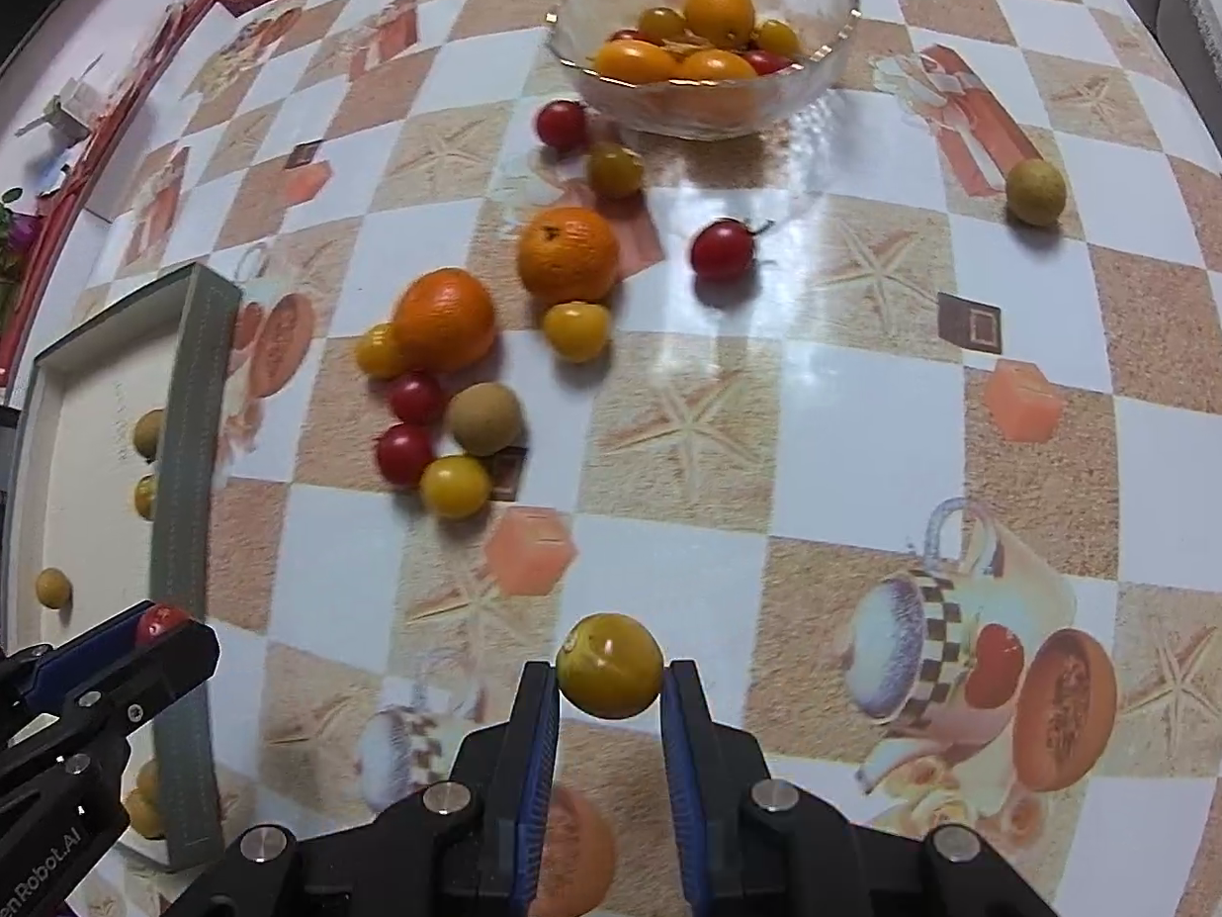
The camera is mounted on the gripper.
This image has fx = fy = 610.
The range from the camera to the lone longan at (1037, 190) is 154 mm.
A straight line from the yellow tomato at (610, 666) to the lone longan at (1037, 190) would be 219 mm long.
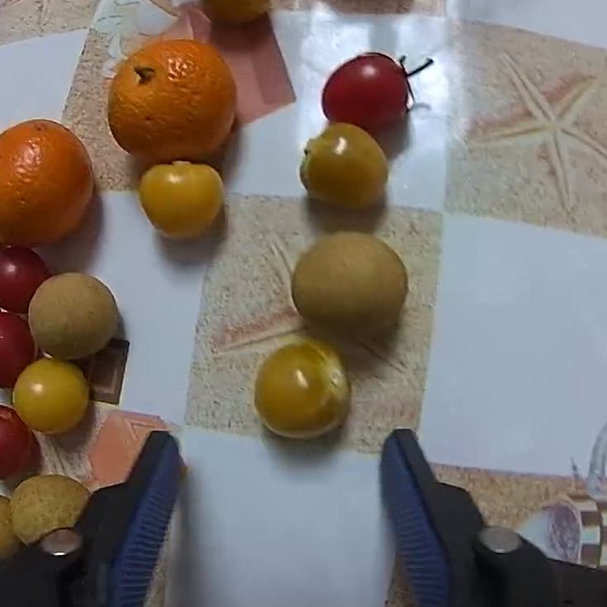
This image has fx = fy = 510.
The range from the camera to the yellow cherry tomato at (301, 386) is 112 mm.
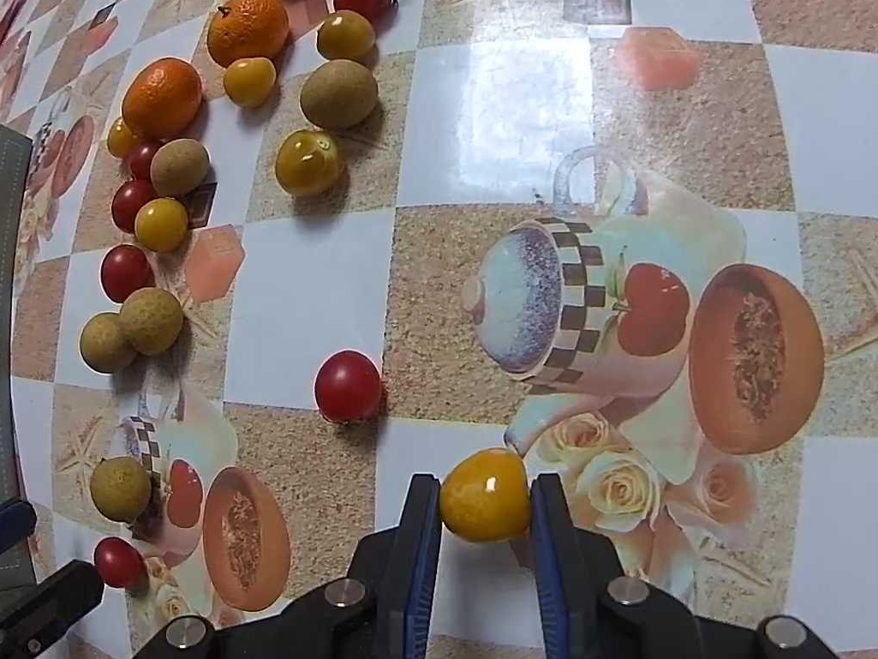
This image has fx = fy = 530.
The range from the camera to the yellow tomato at (486, 494) is 106 mm.
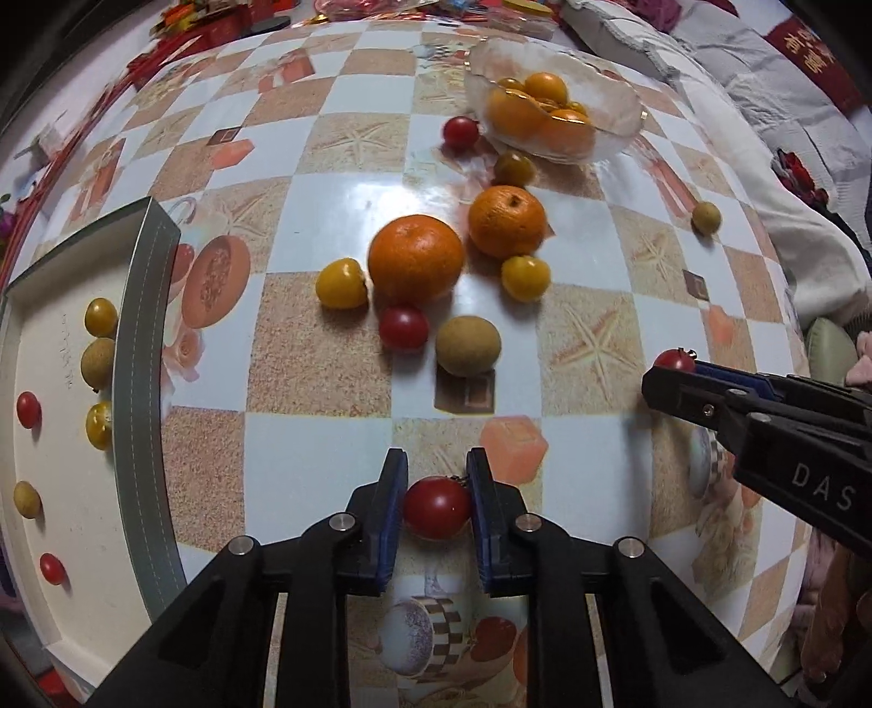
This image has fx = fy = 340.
The range from the camera to the checked tabletop at (306, 469) is 124 mm.
